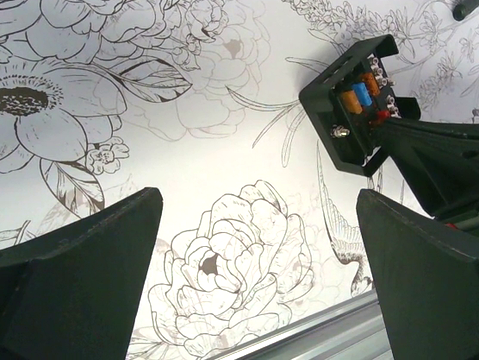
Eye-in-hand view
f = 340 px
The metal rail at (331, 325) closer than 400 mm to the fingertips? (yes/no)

yes

